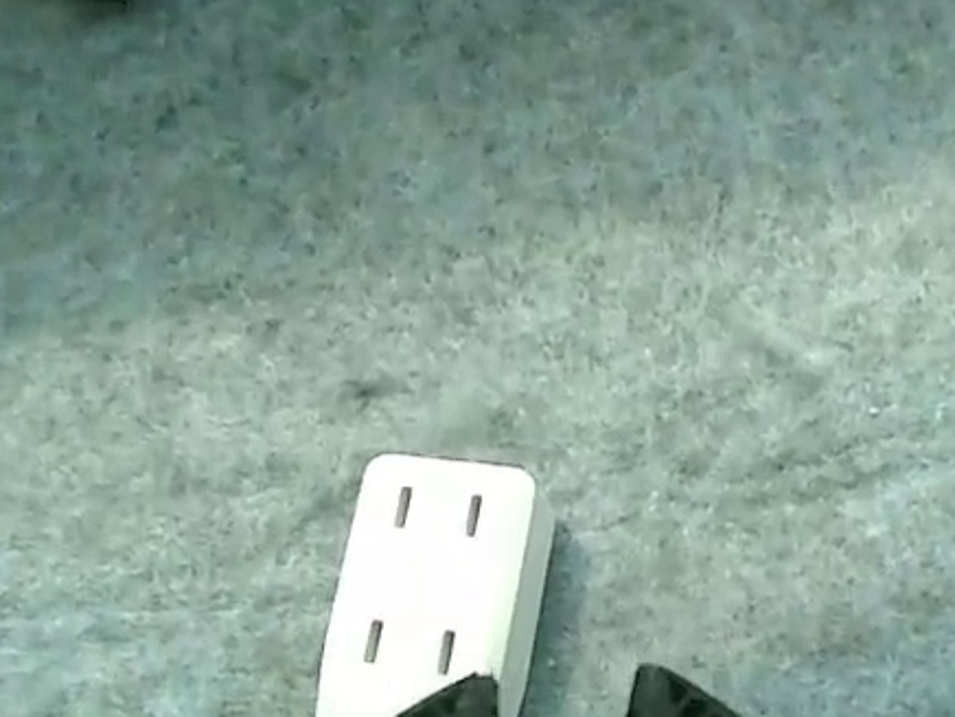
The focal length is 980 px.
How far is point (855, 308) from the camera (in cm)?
18.4
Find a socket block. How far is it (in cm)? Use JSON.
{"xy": [426, 604], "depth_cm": 15.4}
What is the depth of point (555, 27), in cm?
20.5
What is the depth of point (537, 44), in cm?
20.4
